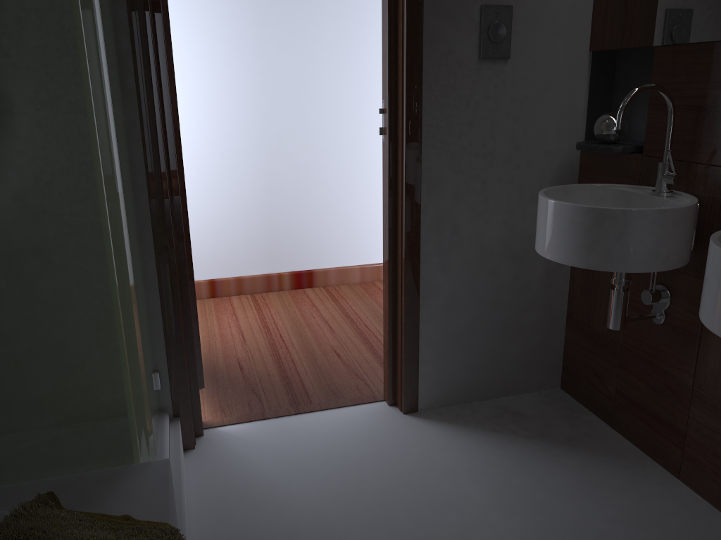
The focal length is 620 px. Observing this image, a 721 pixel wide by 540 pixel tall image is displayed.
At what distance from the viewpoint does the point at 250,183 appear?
3497mm

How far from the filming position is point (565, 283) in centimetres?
236

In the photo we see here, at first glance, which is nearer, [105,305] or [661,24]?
[105,305]

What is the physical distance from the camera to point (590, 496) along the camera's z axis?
1840 millimetres

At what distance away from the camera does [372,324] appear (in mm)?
3167

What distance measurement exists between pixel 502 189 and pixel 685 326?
0.73 m

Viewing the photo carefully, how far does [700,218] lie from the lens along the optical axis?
68.2 inches

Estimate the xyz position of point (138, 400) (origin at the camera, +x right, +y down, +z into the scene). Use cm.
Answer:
(-44, 26, 124)

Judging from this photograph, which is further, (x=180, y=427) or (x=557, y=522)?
(x=180, y=427)

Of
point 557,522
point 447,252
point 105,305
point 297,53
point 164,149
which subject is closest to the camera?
point 105,305

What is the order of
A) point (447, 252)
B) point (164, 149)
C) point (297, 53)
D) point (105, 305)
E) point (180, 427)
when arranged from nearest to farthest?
point (105, 305)
point (164, 149)
point (180, 427)
point (447, 252)
point (297, 53)

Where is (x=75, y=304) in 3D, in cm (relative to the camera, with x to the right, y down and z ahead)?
(-53, 6, 115)

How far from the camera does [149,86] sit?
177 centimetres

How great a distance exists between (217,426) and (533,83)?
1.63 meters

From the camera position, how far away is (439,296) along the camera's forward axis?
2.22 meters

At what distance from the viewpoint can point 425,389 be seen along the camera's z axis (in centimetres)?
231

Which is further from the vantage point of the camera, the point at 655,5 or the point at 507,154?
the point at 507,154

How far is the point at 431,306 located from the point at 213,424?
2.93 ft

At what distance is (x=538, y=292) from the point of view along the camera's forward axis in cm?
234

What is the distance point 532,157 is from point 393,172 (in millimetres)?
494

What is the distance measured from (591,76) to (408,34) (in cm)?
68

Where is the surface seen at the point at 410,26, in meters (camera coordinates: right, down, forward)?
(0.15, -0.75, 1.93)

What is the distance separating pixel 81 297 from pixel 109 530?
412 millimetres
